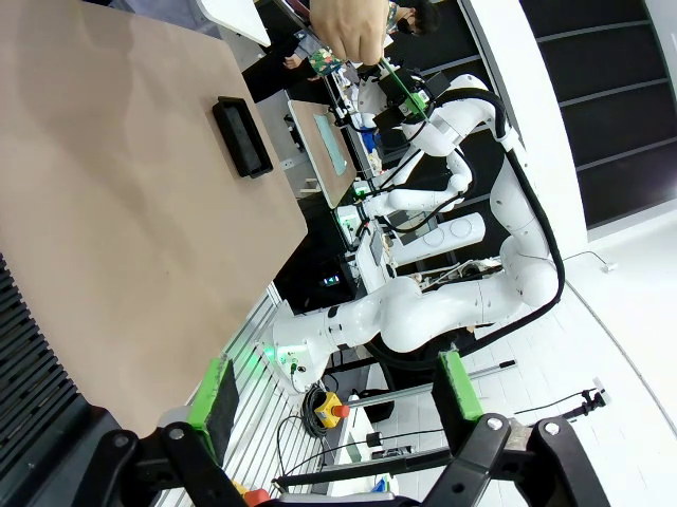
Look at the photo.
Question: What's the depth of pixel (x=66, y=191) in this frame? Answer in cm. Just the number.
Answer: 34.5

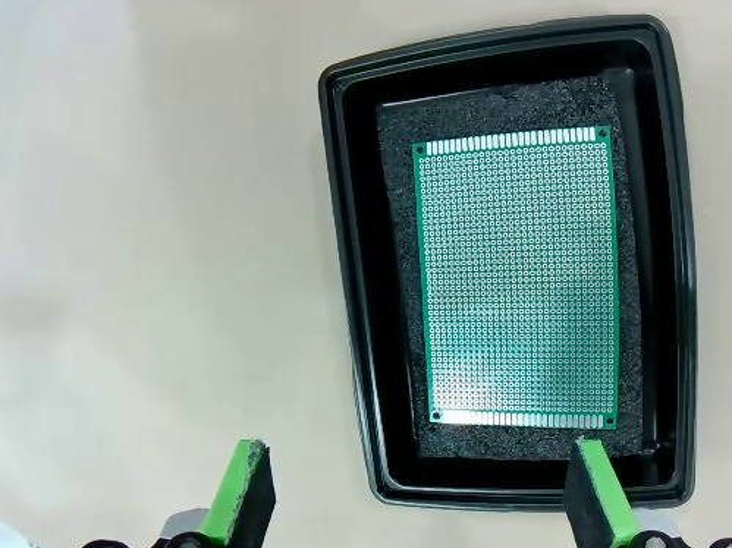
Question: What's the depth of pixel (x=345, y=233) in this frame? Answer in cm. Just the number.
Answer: 21.7

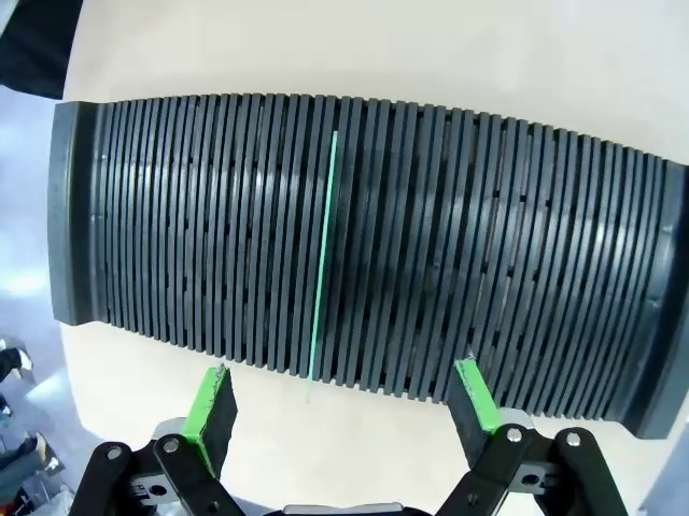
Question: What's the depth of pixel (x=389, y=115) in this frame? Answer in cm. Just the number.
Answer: 21.1

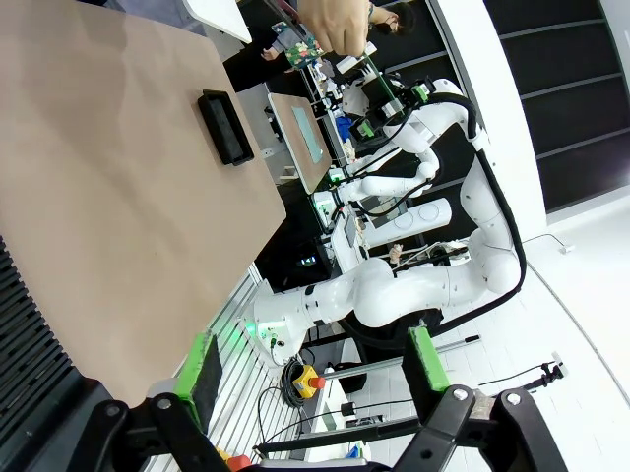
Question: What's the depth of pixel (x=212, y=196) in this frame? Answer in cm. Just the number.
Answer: 68.6

